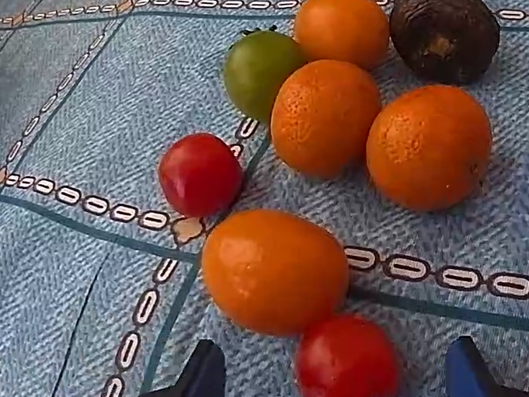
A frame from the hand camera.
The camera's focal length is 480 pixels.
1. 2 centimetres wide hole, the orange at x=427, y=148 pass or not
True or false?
false
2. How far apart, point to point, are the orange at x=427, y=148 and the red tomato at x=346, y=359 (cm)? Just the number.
5.9
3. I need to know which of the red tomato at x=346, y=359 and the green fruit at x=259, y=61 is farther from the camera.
green fruit
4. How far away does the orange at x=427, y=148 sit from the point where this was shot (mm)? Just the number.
126
